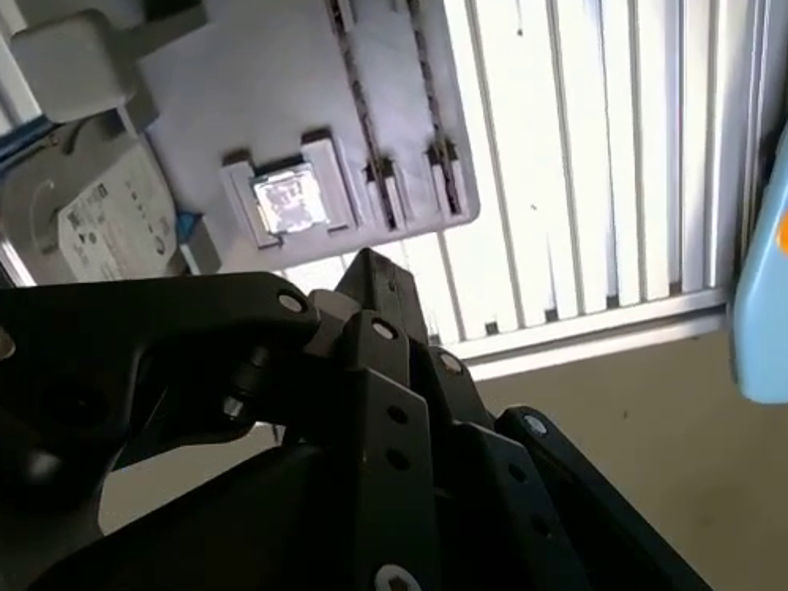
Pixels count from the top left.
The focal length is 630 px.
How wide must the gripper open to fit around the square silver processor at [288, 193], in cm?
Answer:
It's about 4 cm across.
